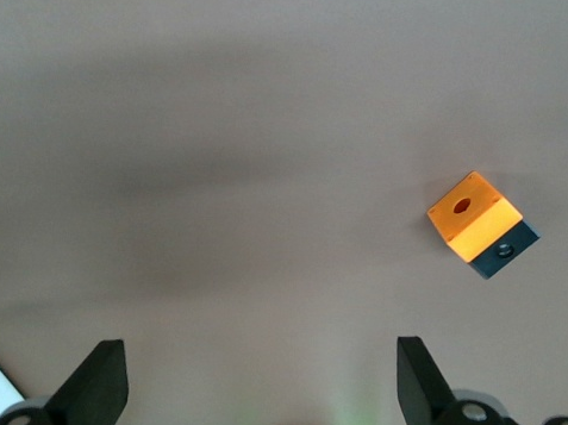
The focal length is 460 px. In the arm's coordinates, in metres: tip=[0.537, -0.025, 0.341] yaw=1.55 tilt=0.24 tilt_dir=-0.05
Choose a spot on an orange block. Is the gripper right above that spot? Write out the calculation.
Orange block: at (473, 216)
Going straight down, the gripper lands at: (280, 119)
Offset right in the picture ≈ 0.192 m
Offset up in the picture ≈ -0.085 m
Picture right, in the arm's axes = (cos(yaw), sin(yaw)) = (cos(1.55), sin(1.55)) = (0.021, 1.000)
Picture up, in the arm's axes = (-sin(yaw), cos(yaw)) = (-1.000, 0.021)
Move = offset right × picture right + offset up × picture up = 0.192 × (0.021, 1.000) + (-0.085) × (-1.000, 0.021) = (0.089, 0.190) m
New position = tip + move = (0.537, -0.025) + (0.089, 0.190) = (0.626, 0.165) m
Distance to move = √(0.089² + 0.190²) = 0.210 m
Lined up (within 0.02 m)? 0.210 ≥ 0.02, so no
